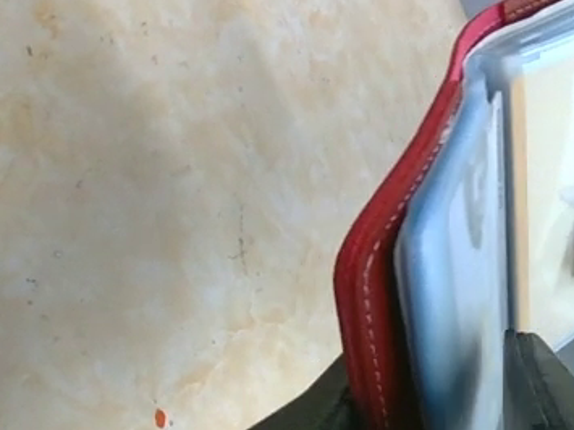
1. Work out how far the surface at x=327, y=401 is from the camera's viewpoint. Tell me briefly.
Estimated at 0.106 meters.
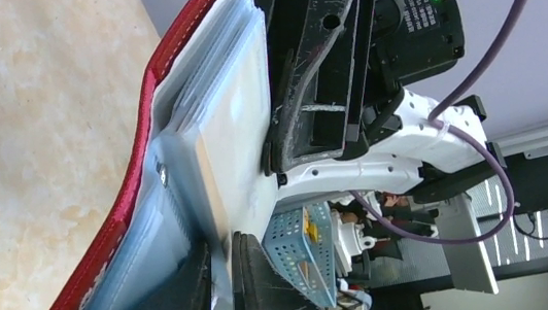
2. Work out how far the surface at x=5, y=247 is from the camera's viewpoint. Tell me briefly.
Estimated at 0.306 meters.
